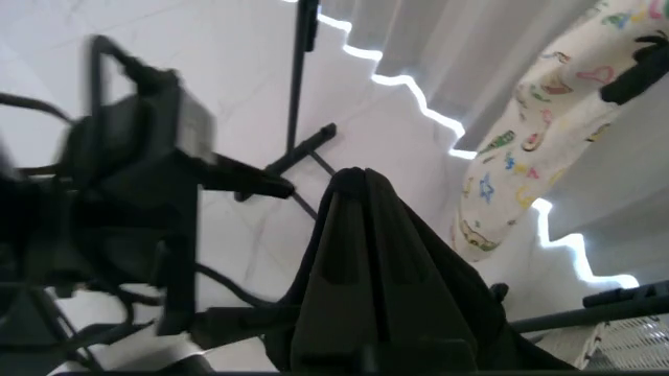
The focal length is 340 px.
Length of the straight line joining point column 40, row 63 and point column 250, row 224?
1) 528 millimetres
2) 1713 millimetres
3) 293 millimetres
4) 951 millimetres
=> 4
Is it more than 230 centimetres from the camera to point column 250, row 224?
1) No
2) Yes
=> 1
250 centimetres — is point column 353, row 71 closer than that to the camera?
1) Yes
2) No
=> 1
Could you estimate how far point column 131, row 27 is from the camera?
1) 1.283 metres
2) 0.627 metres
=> 1
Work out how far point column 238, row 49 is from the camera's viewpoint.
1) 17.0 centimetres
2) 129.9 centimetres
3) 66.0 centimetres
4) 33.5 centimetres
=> 2
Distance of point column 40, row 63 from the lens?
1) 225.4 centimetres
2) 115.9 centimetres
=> 2
